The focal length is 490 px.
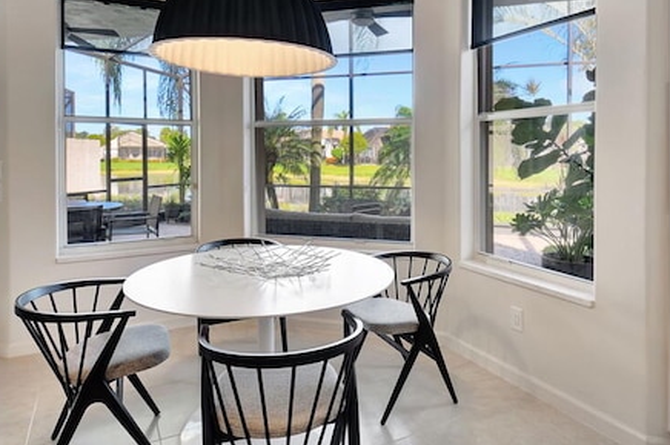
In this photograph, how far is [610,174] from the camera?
2.21 meters

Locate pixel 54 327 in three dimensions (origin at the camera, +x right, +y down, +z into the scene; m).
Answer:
(-1.88, 0.70, 3.42)

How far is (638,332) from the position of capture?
2.15 metres

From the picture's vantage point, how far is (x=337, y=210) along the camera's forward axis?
3784 millimetres

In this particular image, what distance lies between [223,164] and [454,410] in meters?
2.46

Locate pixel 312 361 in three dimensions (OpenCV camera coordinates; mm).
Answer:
(-65, 416, 1524)

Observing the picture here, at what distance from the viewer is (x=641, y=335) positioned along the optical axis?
214 cm

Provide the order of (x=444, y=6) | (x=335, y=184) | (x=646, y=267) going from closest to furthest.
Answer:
(x=646, y=267) < (x=444, y=6) < (x=335, y=184)

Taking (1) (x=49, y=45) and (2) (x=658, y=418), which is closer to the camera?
(2) (x=658, y=418)

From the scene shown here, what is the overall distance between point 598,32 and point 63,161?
135 inches

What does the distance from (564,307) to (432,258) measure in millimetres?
750

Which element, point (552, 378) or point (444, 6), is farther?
point (444, 6)

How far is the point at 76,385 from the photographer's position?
6.78 ft

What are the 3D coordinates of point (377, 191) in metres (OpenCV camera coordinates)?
(0.32, -0.24, 3.67)

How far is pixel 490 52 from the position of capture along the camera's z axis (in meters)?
3.00

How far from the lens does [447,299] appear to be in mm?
3370

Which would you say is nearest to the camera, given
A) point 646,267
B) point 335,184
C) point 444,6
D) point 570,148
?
point 646,267

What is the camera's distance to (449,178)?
326 cm

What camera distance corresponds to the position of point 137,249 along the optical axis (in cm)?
376

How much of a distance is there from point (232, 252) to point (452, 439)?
1.50 m

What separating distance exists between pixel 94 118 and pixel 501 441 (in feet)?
10.8

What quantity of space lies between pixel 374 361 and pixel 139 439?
1.53 meters

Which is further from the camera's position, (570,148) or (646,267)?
(570,148)
